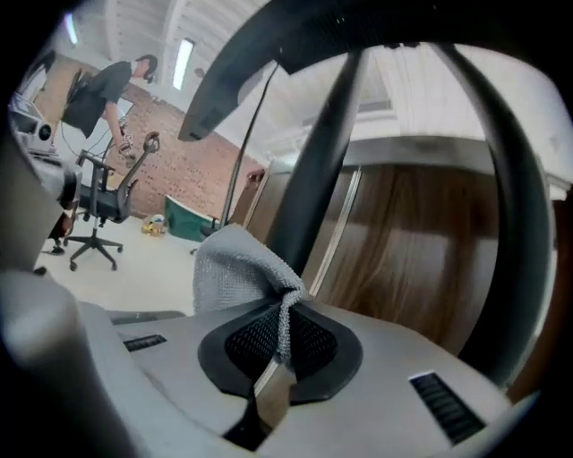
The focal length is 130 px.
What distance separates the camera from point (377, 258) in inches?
7.68

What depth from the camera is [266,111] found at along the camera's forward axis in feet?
7.79

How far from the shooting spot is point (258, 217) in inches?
19.51

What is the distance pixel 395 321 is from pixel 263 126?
3.83 m

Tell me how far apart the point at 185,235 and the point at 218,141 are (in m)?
2.48

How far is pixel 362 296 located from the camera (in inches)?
7.49

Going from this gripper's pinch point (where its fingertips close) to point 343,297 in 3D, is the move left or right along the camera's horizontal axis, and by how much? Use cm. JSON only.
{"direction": "right", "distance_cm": 10.7}

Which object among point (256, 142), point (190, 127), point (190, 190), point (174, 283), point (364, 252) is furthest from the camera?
point (256, 142)

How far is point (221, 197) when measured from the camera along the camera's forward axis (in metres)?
3.41

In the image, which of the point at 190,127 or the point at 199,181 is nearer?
the point at 190,127

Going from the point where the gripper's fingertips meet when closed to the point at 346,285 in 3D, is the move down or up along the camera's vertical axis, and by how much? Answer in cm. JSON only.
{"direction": "down", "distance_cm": 5.1}

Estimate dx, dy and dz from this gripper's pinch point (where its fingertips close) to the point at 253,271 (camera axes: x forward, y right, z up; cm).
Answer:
(-0.4, -1.9, 1.7)

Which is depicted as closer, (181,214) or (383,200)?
(383,200)

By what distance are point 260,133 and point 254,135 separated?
0.23m

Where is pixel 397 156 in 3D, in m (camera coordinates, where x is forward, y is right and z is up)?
(0.209, 0.226, 0.141)

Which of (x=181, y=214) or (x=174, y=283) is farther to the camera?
(x=181, y=214)

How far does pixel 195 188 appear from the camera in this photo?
286.2cm

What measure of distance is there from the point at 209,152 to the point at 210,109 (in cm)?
361.2

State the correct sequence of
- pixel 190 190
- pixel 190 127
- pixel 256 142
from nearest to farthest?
1. pixel 190 127
2. pixel 190 190
3. pixel 256 142

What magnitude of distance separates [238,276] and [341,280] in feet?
0.63

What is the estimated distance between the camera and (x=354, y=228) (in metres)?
0.24

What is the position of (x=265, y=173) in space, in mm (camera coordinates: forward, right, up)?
(545, -88, 226)

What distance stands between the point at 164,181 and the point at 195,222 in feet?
4.03

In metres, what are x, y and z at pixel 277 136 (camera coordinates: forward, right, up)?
(3.104, -0.214, 2.327)

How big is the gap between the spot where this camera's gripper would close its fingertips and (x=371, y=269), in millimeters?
174

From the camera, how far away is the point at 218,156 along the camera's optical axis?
3076 millimetres

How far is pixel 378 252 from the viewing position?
0.20 m
